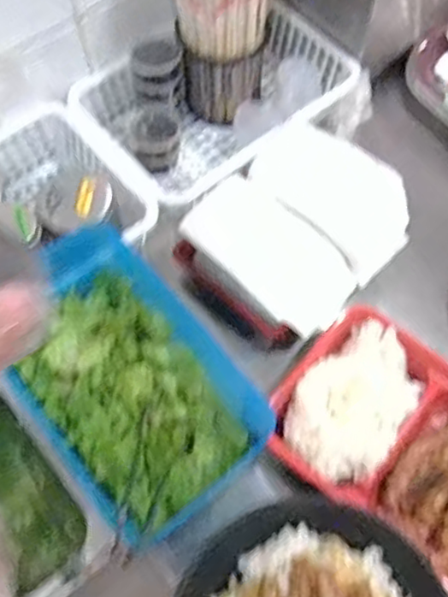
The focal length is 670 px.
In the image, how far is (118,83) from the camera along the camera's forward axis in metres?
0.655

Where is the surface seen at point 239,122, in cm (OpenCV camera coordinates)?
(1.6, -17.4, 65.8)

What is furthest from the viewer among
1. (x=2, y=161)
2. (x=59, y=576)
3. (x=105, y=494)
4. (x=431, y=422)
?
(x=2, y=161)

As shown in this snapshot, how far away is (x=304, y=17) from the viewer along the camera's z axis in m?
0.667

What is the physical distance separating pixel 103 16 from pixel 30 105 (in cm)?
10.6

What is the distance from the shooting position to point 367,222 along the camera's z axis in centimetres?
55.9

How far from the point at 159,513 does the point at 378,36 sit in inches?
18.85

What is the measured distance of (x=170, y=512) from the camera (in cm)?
48.8

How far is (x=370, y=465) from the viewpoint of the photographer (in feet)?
1.610

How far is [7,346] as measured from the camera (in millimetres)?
238

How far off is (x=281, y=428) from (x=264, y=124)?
1.015 ft

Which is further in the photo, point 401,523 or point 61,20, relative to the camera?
point 61,20

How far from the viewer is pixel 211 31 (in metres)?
0.566

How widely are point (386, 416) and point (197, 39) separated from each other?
357mm

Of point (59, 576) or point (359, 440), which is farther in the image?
point (359, 440)

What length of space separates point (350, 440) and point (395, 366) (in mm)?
73

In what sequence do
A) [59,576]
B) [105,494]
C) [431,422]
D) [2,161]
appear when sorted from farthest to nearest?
[2,161] > [431,422] > [105,494] > [59,576]

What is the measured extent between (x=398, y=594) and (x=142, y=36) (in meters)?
0.512

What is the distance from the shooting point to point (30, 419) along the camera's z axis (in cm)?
49.6

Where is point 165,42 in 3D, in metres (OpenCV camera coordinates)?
(-0.053, -0.233, 0.605)

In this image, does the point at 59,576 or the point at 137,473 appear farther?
the point at 137,473

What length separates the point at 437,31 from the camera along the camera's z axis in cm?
67.8

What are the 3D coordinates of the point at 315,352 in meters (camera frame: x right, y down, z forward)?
(0.073, 0.043, 0.534)
